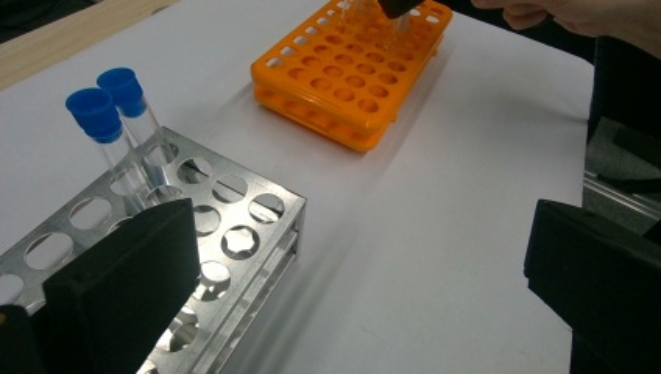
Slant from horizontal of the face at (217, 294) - 4 degrees
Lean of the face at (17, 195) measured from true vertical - 90 degrees
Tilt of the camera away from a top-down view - 35 degrees
